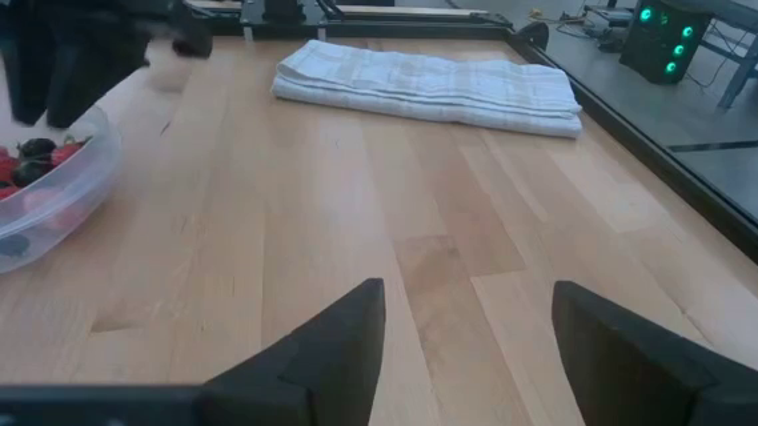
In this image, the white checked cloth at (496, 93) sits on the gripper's right.
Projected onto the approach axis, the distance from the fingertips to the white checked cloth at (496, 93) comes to 440 mm.
